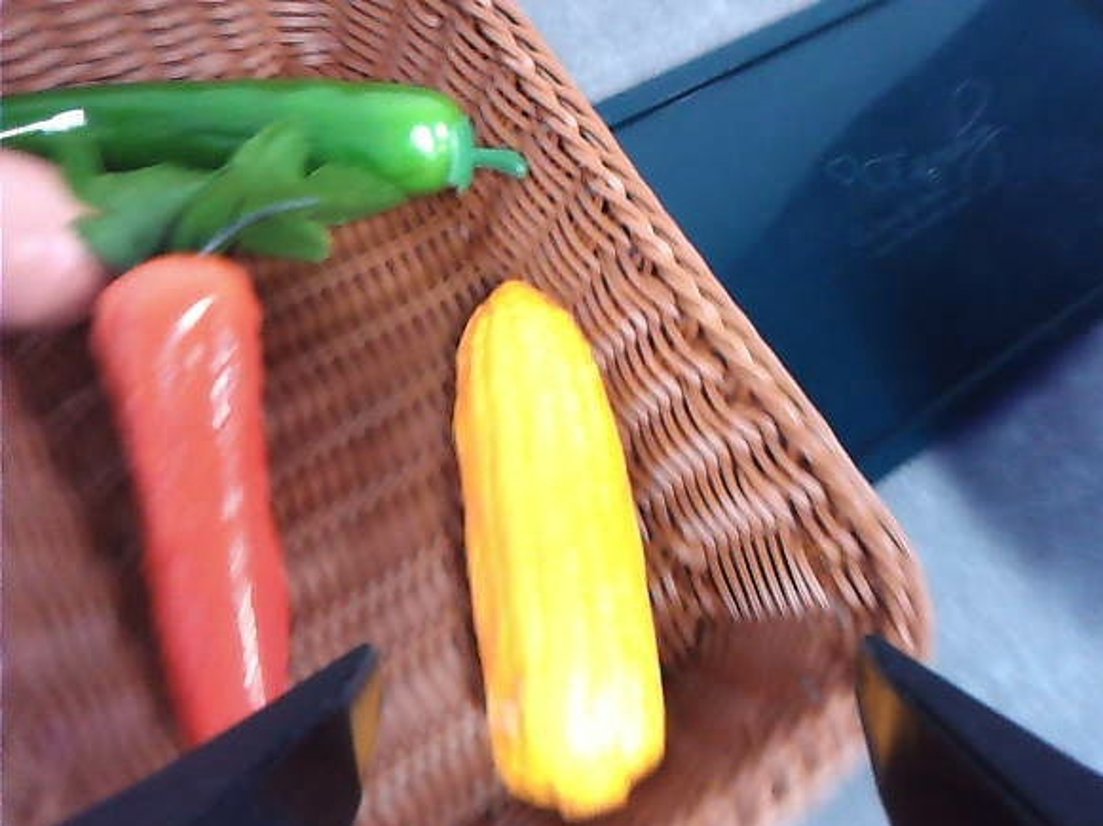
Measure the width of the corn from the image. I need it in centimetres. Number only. 4.6
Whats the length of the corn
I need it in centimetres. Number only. 14.4
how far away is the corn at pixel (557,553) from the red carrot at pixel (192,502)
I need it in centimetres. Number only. 8.9
